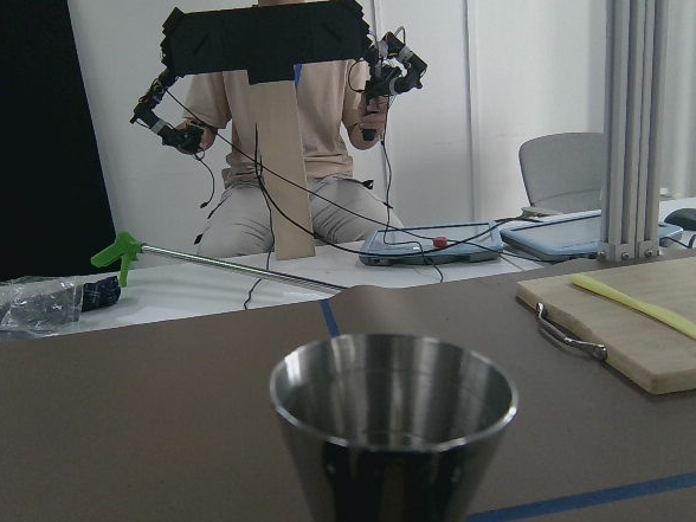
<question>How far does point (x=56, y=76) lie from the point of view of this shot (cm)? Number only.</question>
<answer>215.0</answer>
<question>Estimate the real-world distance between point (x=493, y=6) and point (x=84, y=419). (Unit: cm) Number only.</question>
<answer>261.2</answer>
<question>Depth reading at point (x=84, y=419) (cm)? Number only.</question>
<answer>45.2</answer>
